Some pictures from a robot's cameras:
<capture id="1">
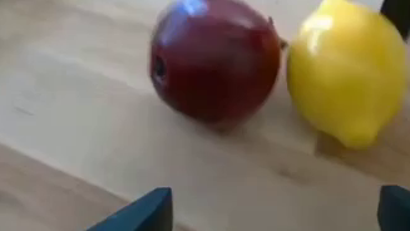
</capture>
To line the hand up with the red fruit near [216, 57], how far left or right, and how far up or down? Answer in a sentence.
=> To face the red fruit near [216, 57] head-on, the hand should translate 2.0 centimetres left and 3.1 centimetres up.
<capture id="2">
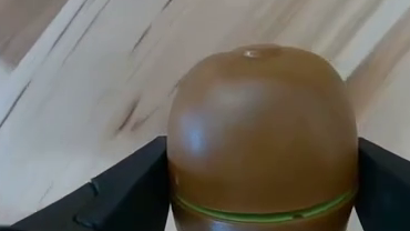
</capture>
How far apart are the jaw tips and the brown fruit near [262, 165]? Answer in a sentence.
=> From the end effector fingertips to the brown fruit near [262, 165] it is 3.2 centimetres.
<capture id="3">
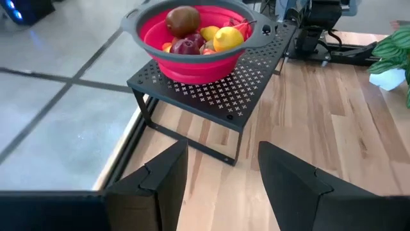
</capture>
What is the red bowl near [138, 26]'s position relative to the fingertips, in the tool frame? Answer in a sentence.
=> Getting the fingertips onto the red bowl near [138, 26] requires moving 11.9 centimetres left, 8.0 centimetres up and 26.3 centimetres forward.
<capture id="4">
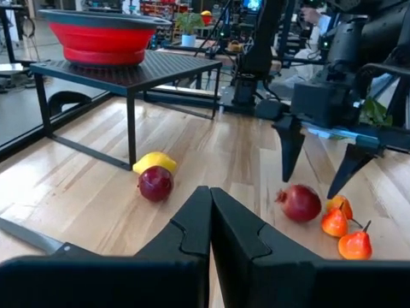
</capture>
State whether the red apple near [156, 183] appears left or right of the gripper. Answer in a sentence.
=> The red apple near [156, 183] lies to the gripper's left.
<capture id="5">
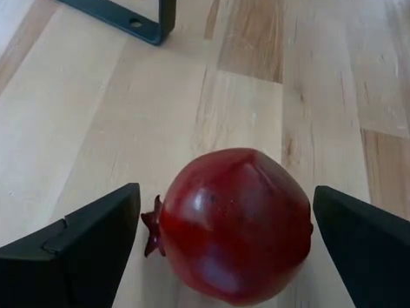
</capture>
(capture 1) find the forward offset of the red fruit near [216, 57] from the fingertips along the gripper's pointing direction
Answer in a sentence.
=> The fingertips would draw even with the red fruit near [216, 57] after a forward move of 4.0 centimetres.
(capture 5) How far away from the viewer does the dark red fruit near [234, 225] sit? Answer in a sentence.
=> Relative to the camera, the dark red fruit near [234, 225] sits at a depth of 7.4 centimetres.
